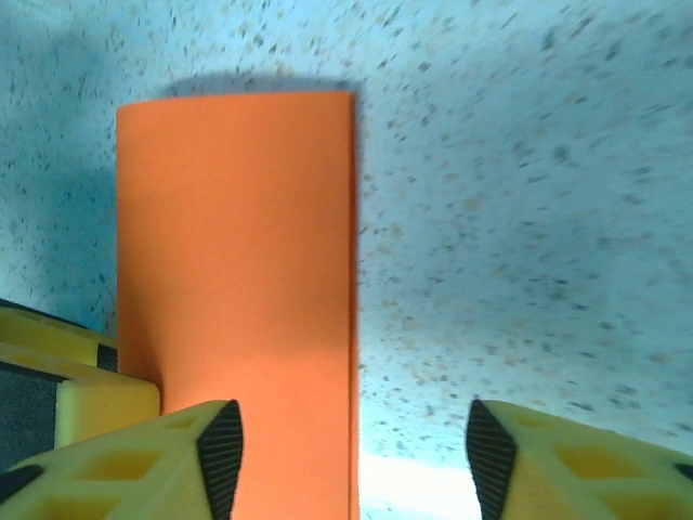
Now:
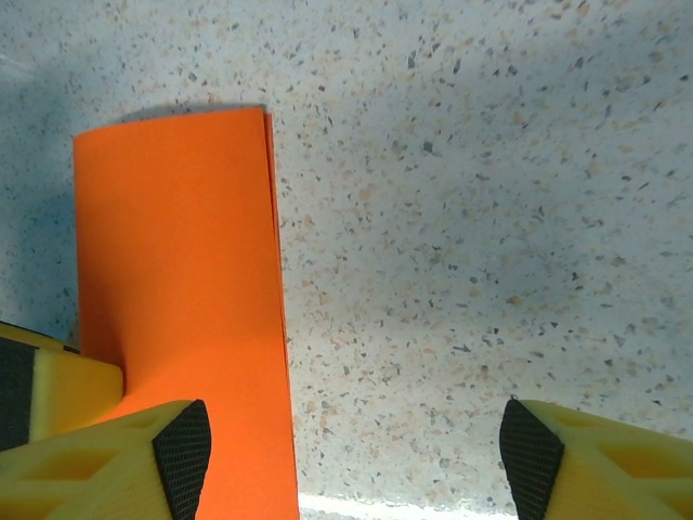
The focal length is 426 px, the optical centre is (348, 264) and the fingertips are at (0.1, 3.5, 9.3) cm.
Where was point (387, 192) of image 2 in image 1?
[500, 205]
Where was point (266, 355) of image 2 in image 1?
[328, 375]
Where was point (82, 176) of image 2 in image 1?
[126, 156]
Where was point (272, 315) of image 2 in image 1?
[339, 334]
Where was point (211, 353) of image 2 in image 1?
[264, 368]
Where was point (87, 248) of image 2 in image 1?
[126, 246]
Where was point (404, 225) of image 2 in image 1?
[520, 249]
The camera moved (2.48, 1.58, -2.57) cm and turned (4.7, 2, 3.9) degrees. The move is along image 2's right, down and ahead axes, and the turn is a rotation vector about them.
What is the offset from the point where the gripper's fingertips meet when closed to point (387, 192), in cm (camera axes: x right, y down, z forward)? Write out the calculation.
In image 1: (500, 205)
Lens distortion: small
With the camera's turn undone = (500, 205) rotated by (-4.7, -2, -3.9) degrees = (479, 231)
Parallax in x = 479 - 387 = 92 px
Pixels from centre = 479 - 348 = 131 px
Depth = (focal length · move right - pixels from centre · move ahead) / parallax = (426 · 2.48 - 131 · (-2.57)) / 92 = (1056.48 - (-336.67)) / 92 = 1393.15 / 92 = 15.1 cm
Right of the camera = (x - centre x) · depth / focal length = (387 - 348) · 15.1 / 426 = 1.4 cm
Down from the camera = (y - centre y) · depth / focal length = (192 - 264) · 15.1 / 426 = -2.6 cm
Offset = (right, down, depth) - fingertips = (1.4, -2.6, 15.1) - (0.1, 3.5, 9.3) = (1.3, -6.1, 5.8) cm
Would closing now pinch that exact spot? no
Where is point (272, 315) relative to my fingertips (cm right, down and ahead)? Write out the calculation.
In image 1: (339, 334)
Lens distortion: small
With the camera's turn undone = (339, 334) rotated by (-4.7, -2, -3.9) degrees = (330, 372)
Parallax in x = 330 - 272 = 58 px
Pixels from centre = 330 - 348 = -18 px
Depth = (focal length · move right - pixels from centre · move ahead) / parallax = (426 · 2.48 - (-18) · (-2.57)) / 58 = (1056.48 - 46.26) / 58 = 1010.22 / 58 = 17.4 cm
Right of the camera = (x - centre x) · depth / focal length = (272 - 348) · 17.4 / 426 = -3.1 cm
Down from the camera = (y - centre y) · depth / focal length = (315 - 264) · 17.4 / 426 = 2.1 cm
Offset = (right, down, depth) - fingertips = (-3.1, 2.1, 17.4) - (0.1, 3.5, 9.3) = (-3.2, -1.4, 8.1) cm
Would closing now pinch that exact spot? no
